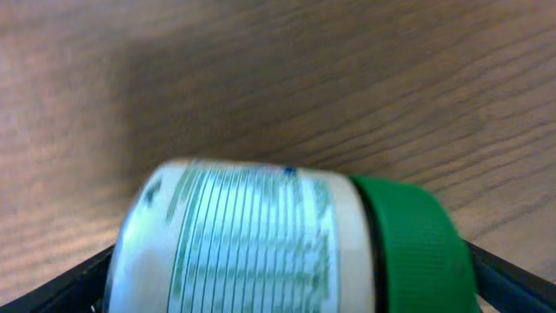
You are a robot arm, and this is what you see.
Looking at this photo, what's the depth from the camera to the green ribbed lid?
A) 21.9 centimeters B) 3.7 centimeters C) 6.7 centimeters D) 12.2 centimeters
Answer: C
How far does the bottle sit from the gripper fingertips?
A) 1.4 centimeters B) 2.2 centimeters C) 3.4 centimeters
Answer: C
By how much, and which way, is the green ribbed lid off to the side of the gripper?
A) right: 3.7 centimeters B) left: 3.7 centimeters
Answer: A
